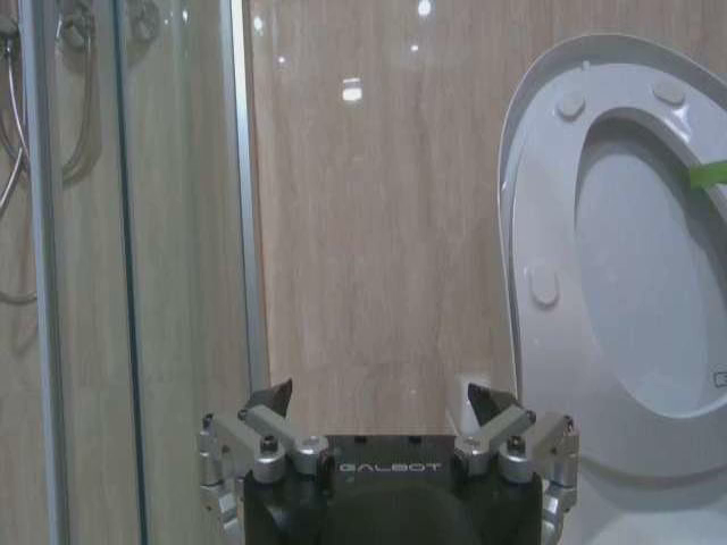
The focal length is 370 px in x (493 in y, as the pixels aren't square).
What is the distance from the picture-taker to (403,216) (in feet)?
2.56

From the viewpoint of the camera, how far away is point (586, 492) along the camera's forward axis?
0.45m

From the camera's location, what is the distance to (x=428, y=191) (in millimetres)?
780

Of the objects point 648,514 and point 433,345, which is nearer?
point 648,514

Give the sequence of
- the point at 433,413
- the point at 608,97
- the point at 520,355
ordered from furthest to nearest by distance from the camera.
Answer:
the point at 433,413 > the point at 608,97 > the point at 520,355

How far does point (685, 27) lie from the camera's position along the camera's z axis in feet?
2.57

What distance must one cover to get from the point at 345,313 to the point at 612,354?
479mm

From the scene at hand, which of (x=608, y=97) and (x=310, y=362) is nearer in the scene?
(x=608, y=97)

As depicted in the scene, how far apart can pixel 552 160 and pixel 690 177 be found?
17.9 centimetres

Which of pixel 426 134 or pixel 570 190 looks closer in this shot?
pixel 570 190

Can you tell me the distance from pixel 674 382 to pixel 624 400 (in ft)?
0.36

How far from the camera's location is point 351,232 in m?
0.78

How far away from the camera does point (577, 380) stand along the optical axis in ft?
1.41

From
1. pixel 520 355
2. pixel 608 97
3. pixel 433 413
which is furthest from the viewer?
pixel 433 413

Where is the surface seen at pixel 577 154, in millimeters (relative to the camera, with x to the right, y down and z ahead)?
(284, -121, 491)

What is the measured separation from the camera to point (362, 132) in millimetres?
787

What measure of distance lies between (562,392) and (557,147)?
0.25 metres

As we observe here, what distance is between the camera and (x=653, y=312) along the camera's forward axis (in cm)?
49.9

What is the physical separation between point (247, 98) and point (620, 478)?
2.677ft

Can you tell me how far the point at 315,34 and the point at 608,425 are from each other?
0.75 meters

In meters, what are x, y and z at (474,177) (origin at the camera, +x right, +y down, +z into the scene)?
(0.228, -0.155, 0.780)

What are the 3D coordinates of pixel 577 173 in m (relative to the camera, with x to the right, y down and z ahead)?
(0.300, -0.109, 0.519)

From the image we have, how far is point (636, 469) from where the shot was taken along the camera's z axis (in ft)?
1.46
